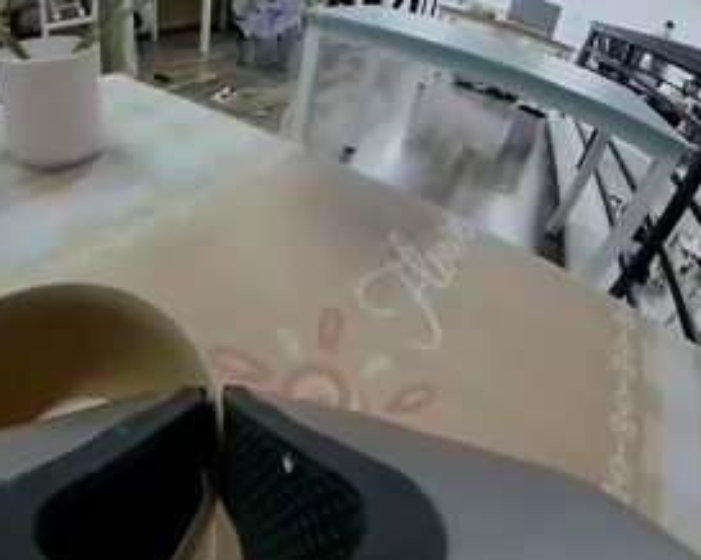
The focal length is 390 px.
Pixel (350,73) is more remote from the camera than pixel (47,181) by 2.90 meters.
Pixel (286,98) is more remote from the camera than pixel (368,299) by 2.16 meters.
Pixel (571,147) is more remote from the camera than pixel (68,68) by 2.30 meters.
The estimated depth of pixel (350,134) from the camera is 2.16 meters.
